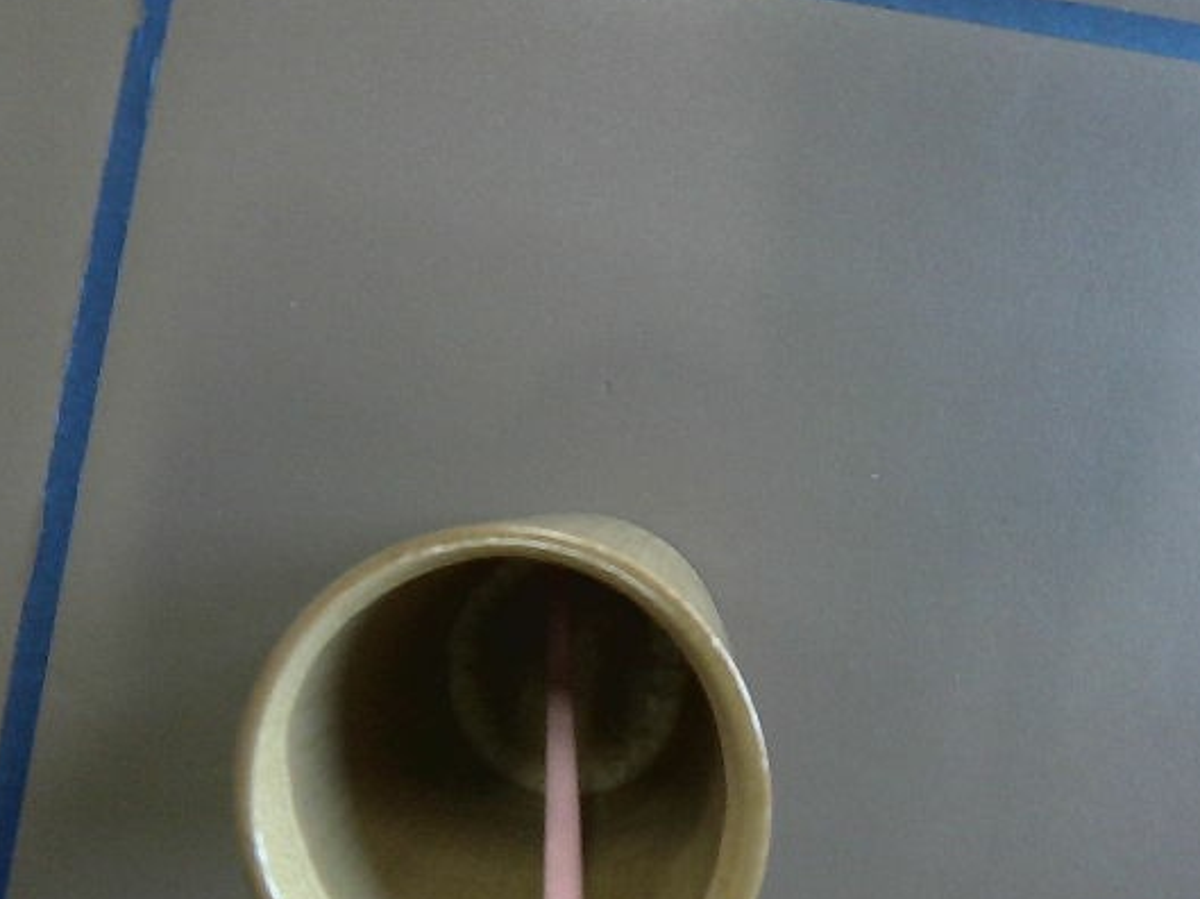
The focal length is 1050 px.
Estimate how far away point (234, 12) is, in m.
0.29
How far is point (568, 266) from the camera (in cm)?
28.9
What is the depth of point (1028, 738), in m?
0.28
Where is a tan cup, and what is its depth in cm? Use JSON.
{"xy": [386, 827], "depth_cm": 20.7}
